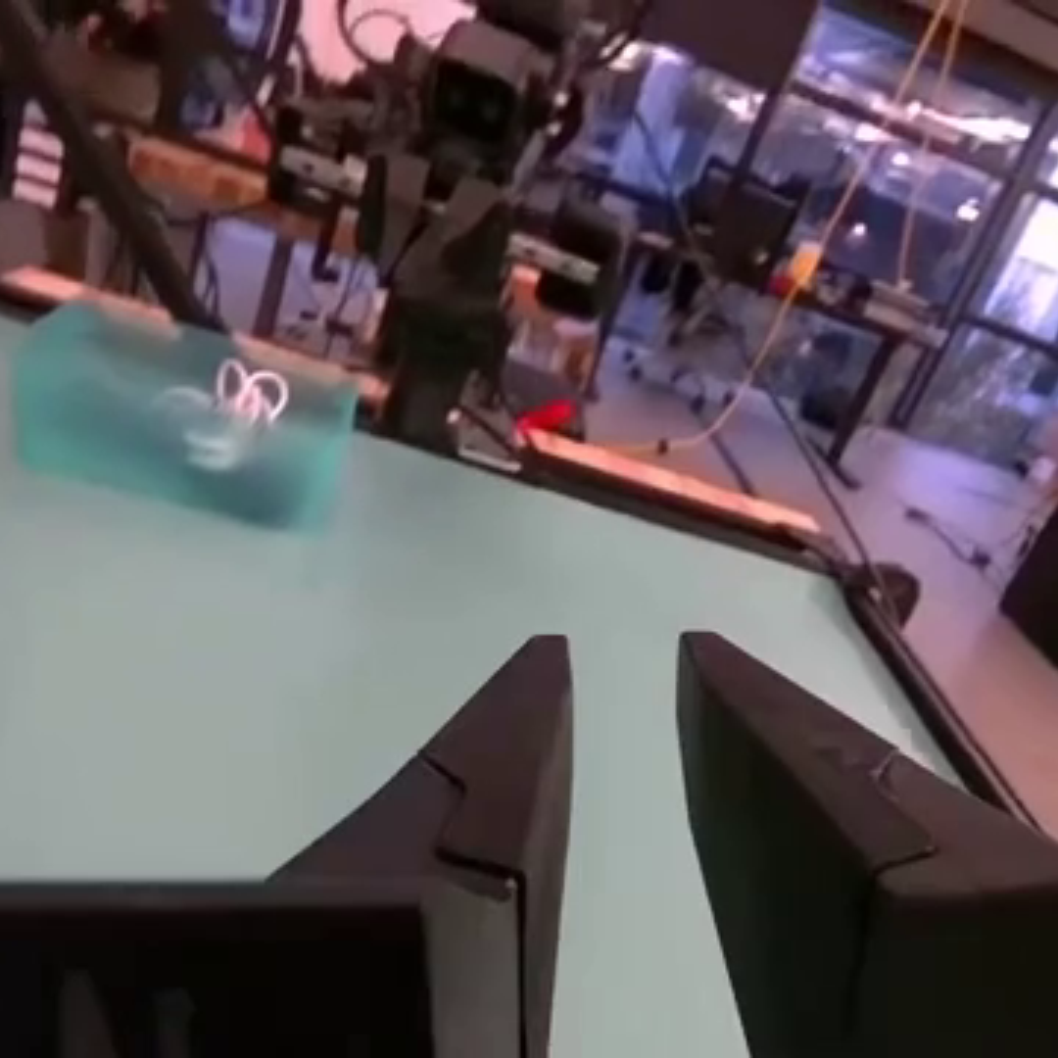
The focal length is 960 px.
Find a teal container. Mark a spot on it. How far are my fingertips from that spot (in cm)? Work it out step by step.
Where the fingertips would meet: pixel (645, 682), depth ≈ 10.9 cm
Teal container: pixel (119, 371), depth ≈ 52.6 cm
Forward = object depth - fingertip depth = 52.6 - 10.9 = 41.7 cm
Right of the fingertips ≈ -24.9 cm
Down from the fingertips ≈ -10.0 cm
Distance = √(forward² + right² + down²) = √(41.7² + (-24.9)² + (-10.0)²) = 49.6 cm
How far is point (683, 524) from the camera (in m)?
0.765
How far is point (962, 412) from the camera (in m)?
4.653
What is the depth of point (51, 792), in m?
0.332
